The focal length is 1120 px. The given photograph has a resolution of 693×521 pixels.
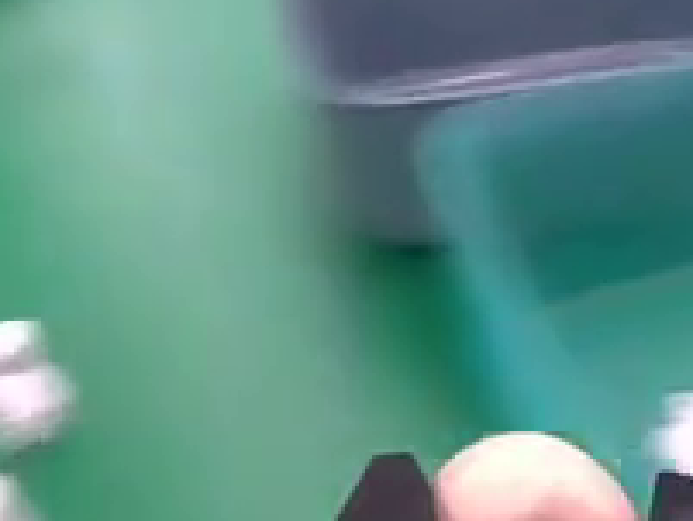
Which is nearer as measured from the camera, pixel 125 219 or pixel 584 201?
pixel 584 201

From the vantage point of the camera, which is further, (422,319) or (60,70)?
(60,70)

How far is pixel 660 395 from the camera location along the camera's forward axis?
0.908 ft

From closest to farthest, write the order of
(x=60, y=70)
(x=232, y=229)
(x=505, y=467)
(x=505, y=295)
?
1. (x=505, y=467)
2. (x=505, y=295)
3. (x=232, y=229)
4. (x=60, y=70)

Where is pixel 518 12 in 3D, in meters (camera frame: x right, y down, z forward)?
(0.059, -0.083, 0.383)

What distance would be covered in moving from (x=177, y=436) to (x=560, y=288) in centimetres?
10.9

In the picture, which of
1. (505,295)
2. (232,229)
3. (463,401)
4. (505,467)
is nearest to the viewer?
(505,467)

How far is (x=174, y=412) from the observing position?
29.5 cm

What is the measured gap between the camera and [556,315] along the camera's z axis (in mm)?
301

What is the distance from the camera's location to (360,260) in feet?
1.088

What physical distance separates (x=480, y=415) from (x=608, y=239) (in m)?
0.060

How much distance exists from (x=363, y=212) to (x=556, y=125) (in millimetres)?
74

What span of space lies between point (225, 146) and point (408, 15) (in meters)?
0.075

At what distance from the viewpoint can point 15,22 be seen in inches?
17.67

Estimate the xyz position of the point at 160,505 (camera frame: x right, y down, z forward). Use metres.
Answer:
(-0.045, 0.060, 0.274)

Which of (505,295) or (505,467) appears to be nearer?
(505,467)

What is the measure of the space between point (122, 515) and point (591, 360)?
0.408ft

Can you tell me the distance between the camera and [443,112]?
0.284m

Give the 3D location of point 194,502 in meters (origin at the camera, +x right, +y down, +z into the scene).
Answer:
(-0.036, 0.059, 0.274)

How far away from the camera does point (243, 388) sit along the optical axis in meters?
0.299

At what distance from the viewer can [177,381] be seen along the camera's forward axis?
0.996 ft

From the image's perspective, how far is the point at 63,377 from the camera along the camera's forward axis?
1.014ft

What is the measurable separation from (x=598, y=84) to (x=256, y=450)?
0.407ft
